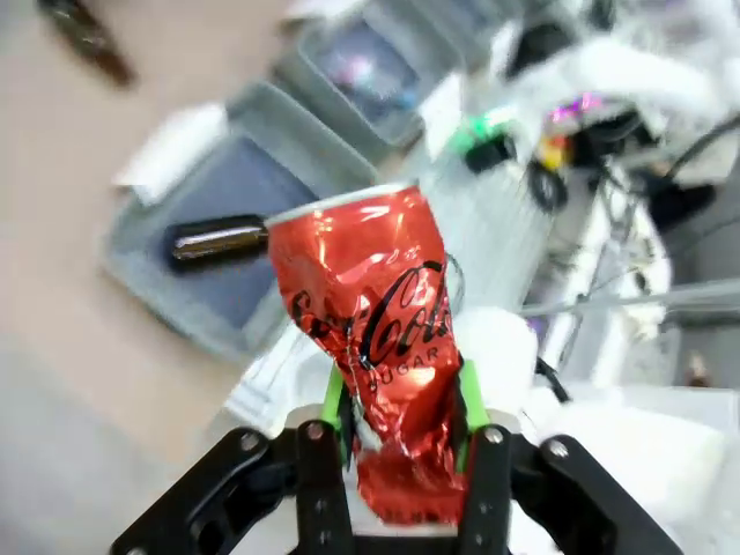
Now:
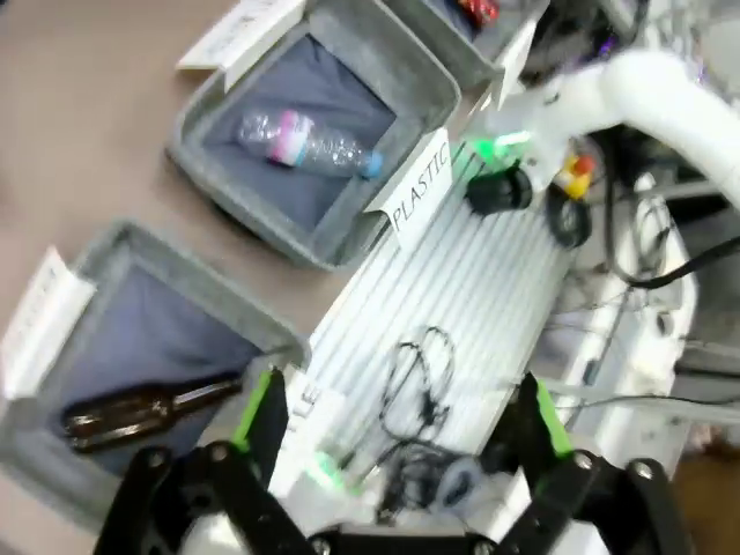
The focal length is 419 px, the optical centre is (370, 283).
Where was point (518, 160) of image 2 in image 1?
[503, 135]
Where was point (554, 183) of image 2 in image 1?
[534, 156]
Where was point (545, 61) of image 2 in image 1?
hidden
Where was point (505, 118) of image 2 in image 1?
[493, 101]
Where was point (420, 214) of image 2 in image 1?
[442, 132]
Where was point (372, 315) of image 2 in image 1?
hidden
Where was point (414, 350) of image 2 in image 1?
hidden
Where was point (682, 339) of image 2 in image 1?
[661, 304]
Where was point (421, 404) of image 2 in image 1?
hidden
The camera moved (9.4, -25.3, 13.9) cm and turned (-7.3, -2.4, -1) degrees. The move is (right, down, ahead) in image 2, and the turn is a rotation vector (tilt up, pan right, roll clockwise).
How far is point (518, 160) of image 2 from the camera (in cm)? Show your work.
In image 1: (503, 135)
Lens distortion: too large to triangulate
Depth ≈ 77.0 cm
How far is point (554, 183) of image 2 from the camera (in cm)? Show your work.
In image 1: (534, 156)
Lens distortion: too large to triangulate
Depth ≈ 86.0 cm
